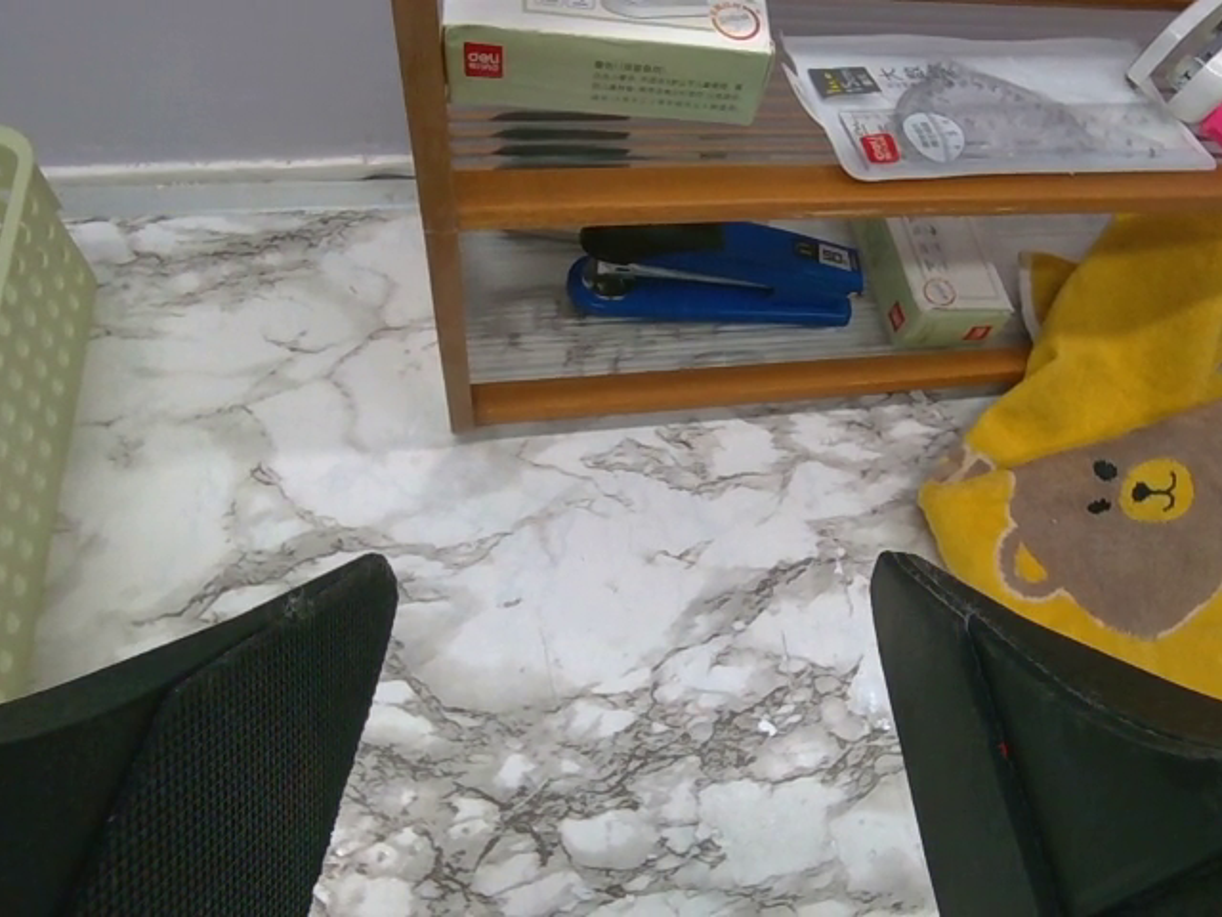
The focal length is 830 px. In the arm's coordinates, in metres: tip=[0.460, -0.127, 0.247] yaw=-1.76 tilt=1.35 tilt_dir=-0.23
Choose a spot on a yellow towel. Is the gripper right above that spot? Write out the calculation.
Yellow towel: at (1150, 501)
Spot straight below the gripper: (553, 756)
Error right in the picture ≈ 0.282 m
Error up in the picture ≈ 0.118 m
Picture right, in the arm's axes = (cos(yaw), sin(yaw)) = (cos(-1.76), sin(-1.76)) = (-0.188, -0.982)
Picture up, in the arm's axes = (-sin(yaw), cos(yaw)) = (0.982, -0.188)
Move = error right · picture right + error up · picture up = 0.282 · (-0.188, -0.982) + 0.118 · (0.982, -0.188) = (0.063, -0.299) m
Target = tip + move = (0.460, -0.127) + (0.063, -0.299) = (0.523, -0.426) m
Length of the move = √(0.063² + (-0.299)²) = 0.306 m
Lined up (within 0.02 m)? 0.306 ≥ 0.02, so no
